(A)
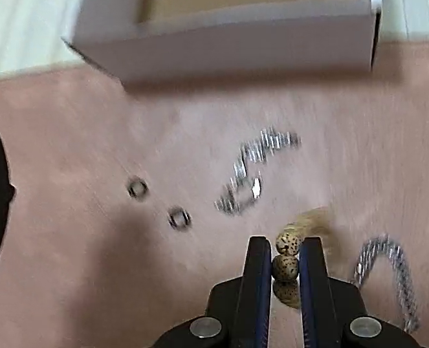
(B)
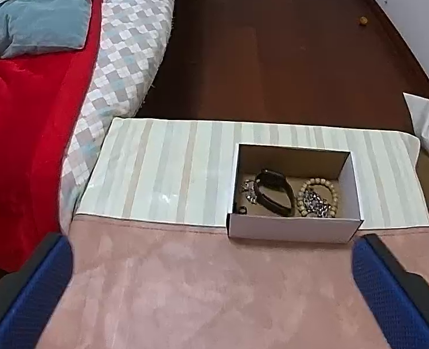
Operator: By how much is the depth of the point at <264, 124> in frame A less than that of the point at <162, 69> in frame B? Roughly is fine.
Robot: 1212mm.
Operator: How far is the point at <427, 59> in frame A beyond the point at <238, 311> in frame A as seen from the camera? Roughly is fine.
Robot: 137mm.
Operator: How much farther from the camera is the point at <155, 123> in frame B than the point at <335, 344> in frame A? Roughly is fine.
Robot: 568mm.
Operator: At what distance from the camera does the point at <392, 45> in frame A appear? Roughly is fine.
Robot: 231mm.
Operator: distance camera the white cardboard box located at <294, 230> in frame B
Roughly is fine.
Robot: 473mm.
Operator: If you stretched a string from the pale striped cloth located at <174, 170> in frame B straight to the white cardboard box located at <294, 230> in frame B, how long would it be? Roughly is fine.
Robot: 222mm.
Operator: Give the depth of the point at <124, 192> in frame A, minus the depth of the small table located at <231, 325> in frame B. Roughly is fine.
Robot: -159mm.
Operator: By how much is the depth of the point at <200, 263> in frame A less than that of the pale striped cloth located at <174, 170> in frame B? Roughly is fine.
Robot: 332mm.
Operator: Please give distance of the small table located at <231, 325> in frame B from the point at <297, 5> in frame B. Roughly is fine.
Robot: 1879mm.
